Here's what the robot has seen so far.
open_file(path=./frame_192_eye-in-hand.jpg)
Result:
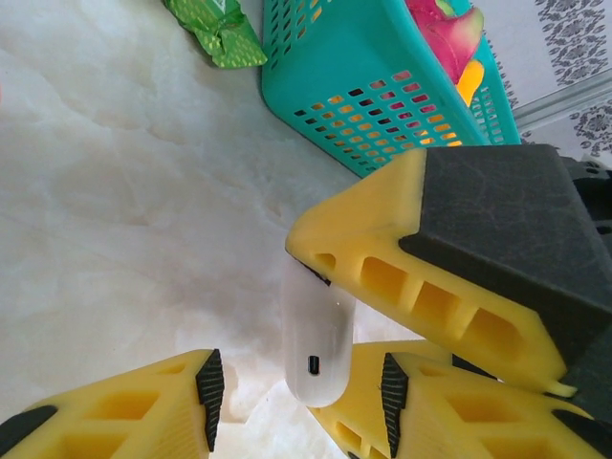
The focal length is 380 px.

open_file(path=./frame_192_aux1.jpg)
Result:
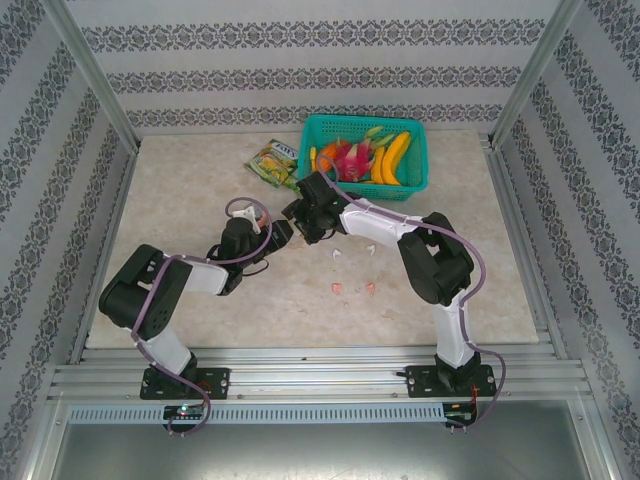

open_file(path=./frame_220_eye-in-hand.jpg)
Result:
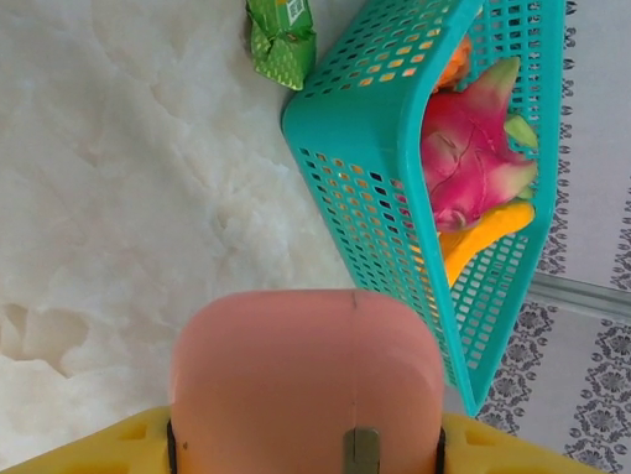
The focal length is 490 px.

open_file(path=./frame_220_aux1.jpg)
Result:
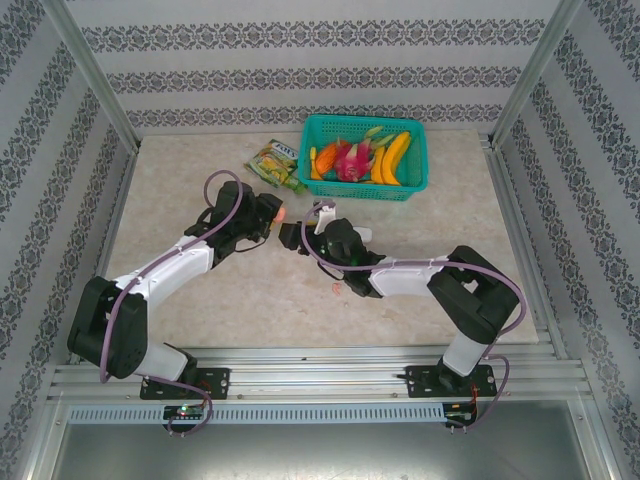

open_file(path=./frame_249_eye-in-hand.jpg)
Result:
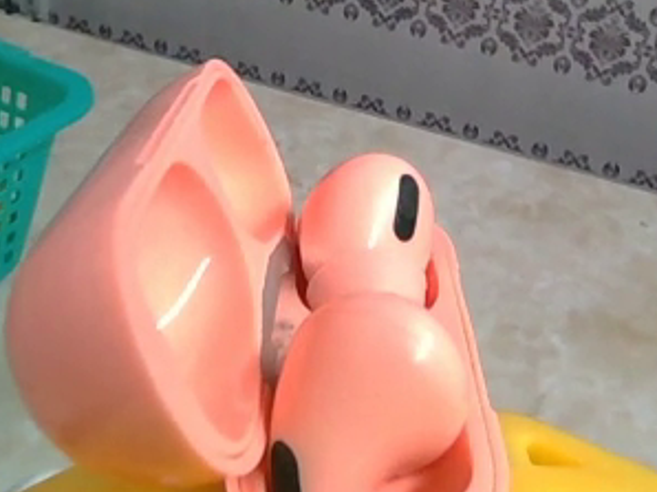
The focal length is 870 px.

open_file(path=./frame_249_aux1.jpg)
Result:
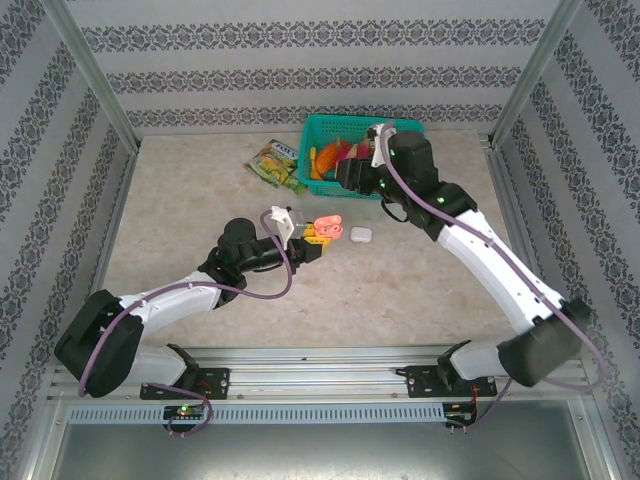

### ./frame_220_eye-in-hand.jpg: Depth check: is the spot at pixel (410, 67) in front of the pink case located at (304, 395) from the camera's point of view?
No

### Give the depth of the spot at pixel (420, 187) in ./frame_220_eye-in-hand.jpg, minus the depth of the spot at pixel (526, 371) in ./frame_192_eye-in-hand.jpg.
15.8 cm

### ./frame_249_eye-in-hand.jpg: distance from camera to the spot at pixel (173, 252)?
Roughly 6.8 cm

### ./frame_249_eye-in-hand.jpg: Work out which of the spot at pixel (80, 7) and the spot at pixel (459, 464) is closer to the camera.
The spot at pixel (459, 464)

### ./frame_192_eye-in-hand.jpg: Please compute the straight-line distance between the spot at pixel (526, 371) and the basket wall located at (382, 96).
Roughly 17.0 cm

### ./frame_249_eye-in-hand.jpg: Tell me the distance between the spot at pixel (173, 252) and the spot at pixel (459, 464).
Roughly 2.7 cm

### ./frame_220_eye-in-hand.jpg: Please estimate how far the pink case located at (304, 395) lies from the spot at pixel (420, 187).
Roughly 17.1 cm

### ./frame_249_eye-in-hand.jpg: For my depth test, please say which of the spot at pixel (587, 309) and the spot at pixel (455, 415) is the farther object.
The spot at pixel (587, 309)

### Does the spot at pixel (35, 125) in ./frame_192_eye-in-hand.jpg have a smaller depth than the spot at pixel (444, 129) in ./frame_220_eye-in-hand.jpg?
Yes

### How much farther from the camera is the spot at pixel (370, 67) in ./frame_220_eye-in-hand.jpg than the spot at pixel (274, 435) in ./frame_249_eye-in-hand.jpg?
20.0 cm

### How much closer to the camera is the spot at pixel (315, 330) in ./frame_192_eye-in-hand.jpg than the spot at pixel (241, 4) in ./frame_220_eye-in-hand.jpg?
15.8 cm

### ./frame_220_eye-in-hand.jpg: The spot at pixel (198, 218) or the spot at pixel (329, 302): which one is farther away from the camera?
The spot at pixel (198, 218)

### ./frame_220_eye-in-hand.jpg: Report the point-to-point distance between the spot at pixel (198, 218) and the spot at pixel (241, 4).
Roughly 11.3 cm

